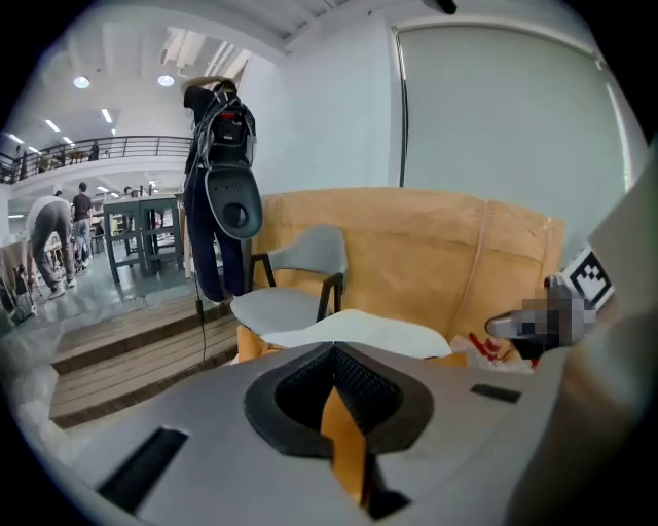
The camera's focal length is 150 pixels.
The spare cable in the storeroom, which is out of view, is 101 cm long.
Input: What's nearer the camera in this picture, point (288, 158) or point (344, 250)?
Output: point (344, 250)
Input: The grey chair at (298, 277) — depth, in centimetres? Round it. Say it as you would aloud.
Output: one hundred nine centimetres
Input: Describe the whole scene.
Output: A wide-angle view from a gripper shows a large, bright indoor space with white walls and a railed upper level. A person wearing a large backpack-like rig stands near some steps, beside a grey seat with dark armrests and a long tan-covered object. Other people and tall tables can be seen further back on the left.
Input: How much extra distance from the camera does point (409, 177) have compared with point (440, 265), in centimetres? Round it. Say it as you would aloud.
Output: twenty-two centimetres
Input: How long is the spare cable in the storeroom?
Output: 101 cm
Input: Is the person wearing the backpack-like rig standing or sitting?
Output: Standing
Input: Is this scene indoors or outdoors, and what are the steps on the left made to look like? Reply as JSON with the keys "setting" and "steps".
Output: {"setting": "indoors", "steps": "wood"}
